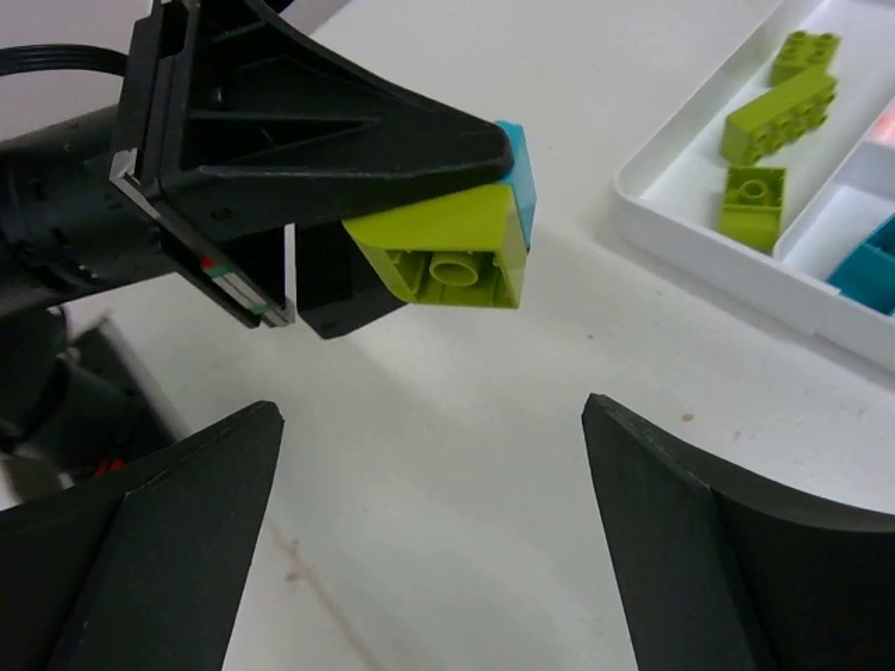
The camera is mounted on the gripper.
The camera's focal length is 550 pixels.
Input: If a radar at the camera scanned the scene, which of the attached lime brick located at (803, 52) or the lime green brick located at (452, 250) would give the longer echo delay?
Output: the attached lime brick
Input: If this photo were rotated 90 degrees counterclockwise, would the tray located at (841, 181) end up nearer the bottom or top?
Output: top
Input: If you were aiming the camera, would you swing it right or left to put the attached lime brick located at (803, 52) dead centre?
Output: right
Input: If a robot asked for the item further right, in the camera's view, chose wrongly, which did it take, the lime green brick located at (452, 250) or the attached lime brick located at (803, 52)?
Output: the lime green brick
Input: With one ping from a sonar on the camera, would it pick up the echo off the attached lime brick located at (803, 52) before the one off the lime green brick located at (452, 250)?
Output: no
